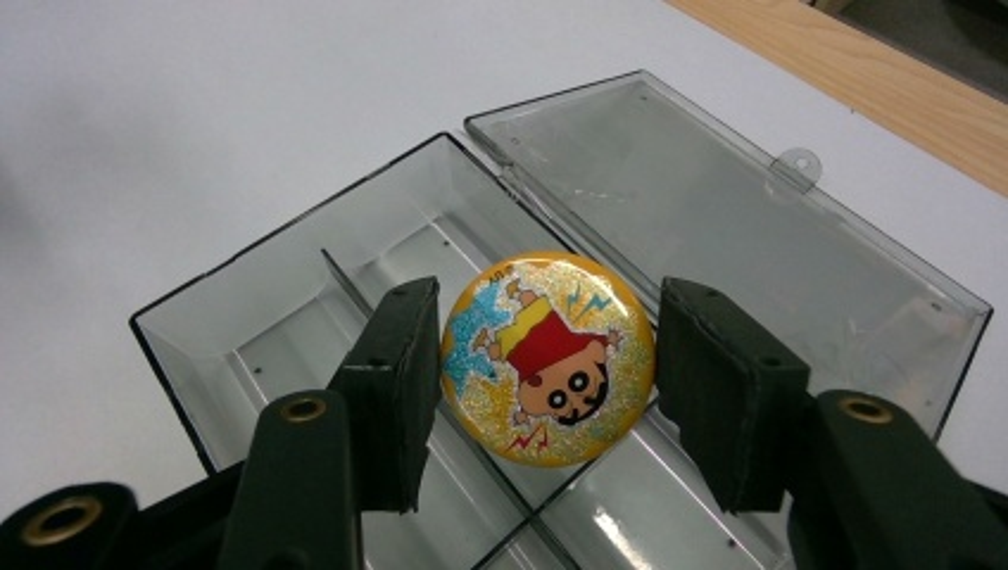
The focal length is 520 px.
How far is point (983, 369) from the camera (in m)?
0.190
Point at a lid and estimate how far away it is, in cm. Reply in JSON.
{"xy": [740, 226], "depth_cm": 21.8}
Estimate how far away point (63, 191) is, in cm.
23.8
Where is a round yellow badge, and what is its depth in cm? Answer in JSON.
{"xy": [547, 357], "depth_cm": 8.9}
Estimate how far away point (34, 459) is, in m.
0.179
